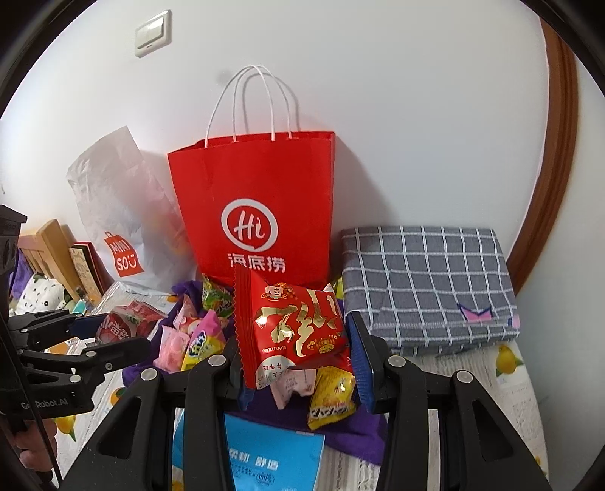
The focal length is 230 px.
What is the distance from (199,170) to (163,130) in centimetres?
18.7

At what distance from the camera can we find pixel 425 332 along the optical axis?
11.32 inches

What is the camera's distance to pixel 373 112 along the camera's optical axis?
30.2 cm

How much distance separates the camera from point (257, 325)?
89 millimetres

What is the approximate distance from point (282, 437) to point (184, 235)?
0.365 meters

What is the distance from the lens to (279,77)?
0.912 ft

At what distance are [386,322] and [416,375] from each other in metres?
0.247

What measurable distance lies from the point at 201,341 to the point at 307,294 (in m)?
0.214

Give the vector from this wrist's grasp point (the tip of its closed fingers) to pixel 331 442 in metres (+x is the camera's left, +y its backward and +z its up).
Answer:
(-0.026, -0.068, -0.168)

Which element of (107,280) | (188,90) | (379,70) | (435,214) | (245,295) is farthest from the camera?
(107,280)

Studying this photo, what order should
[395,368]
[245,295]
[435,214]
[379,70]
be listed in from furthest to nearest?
[435,214], [379,70], [245,295], [395,368]

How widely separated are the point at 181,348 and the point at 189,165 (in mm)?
252

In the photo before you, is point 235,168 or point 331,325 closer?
point 331,325

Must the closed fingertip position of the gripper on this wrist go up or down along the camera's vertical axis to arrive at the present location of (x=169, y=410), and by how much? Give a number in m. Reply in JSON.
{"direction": "down", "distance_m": 0.019}

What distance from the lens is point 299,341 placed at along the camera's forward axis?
90 mm

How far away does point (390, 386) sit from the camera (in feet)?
0.224

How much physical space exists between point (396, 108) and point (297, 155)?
0.629 ft

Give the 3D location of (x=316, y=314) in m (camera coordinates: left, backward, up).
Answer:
(-0.004, -0.102, -0.025)

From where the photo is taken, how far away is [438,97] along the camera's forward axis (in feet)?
0.866

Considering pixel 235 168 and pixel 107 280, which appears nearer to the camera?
pixel 235 168

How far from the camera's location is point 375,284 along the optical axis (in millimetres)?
349

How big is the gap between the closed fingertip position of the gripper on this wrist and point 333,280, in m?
0.280

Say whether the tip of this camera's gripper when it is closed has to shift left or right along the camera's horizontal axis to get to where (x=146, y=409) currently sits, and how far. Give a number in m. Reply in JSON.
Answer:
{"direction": "left", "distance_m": 0.049}

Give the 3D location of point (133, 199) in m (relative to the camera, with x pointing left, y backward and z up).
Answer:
(0.274, -0.286, 0.090)

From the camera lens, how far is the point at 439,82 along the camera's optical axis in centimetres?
24.8

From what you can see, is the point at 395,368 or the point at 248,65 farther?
the point at 248,65

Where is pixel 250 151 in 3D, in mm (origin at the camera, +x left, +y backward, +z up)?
(68, -256, 127)
